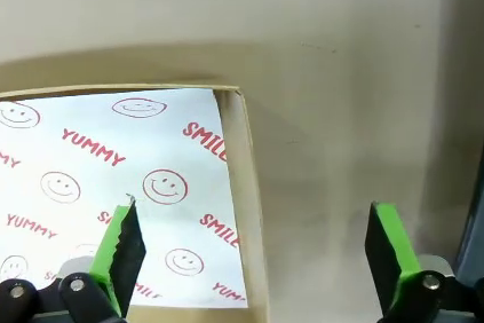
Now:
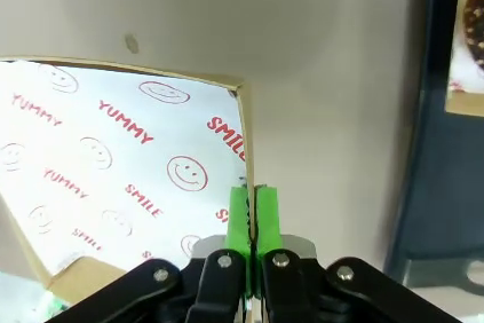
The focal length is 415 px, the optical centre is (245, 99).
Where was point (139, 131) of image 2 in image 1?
moved
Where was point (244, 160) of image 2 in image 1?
moved
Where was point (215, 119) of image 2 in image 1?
moved
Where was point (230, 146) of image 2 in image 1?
moved
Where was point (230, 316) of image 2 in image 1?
on the gripper
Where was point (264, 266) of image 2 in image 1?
on the gripper
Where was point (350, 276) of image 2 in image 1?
on the gripper
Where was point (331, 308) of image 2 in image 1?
on the gripper
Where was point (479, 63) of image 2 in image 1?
out of view
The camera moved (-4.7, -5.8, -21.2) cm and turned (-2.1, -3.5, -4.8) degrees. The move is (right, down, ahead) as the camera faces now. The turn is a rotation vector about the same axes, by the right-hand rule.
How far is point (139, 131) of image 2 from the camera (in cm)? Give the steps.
In image 1: it moved, so can't triangulate
Depth ~ 15.6 cm
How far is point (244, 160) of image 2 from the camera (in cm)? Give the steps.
In image 1: it moved, so can't triangulate
Depth ~ 15.3 cm
